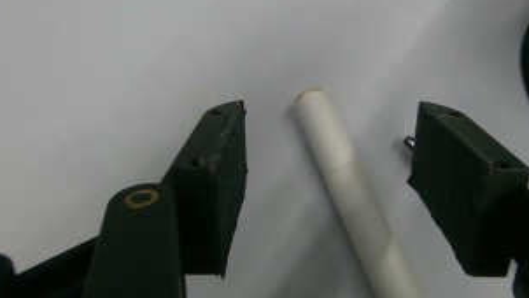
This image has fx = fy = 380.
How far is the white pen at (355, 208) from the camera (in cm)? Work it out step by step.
Physical size: about 1.3 cm
Edge pixels: (339, 216), (377, 198)
Size in the image = sqrt((377 - 339)^2 + (216 - 198)^2) = 42 px
Depth = focal length * physical size / size in the image = 380 * 1.3 / 42 = 11.8 cm
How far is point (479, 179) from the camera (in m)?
0.073
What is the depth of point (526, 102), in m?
0.141
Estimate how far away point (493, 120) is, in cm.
13.8
